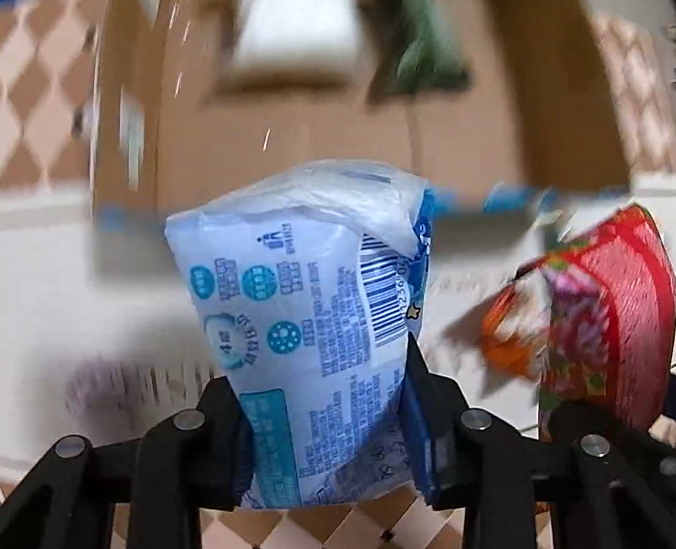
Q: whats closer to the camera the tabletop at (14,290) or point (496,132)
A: tabletop at (14,290)
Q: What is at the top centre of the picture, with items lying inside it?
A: An open cardboard box
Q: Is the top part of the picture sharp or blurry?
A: Blurry
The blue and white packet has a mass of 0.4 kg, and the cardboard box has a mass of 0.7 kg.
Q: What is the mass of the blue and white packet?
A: 0.4 kg
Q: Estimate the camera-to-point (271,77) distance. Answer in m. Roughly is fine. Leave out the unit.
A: 0.27
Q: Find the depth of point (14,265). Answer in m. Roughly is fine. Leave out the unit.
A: 0.25
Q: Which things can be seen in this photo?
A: A cardboard box with white and green items in it, a blue and white packet, a red floral package, black gripper fingers, a white surface and a diamond-patterned floor or cloth.
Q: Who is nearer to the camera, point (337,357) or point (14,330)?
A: point (337,357)
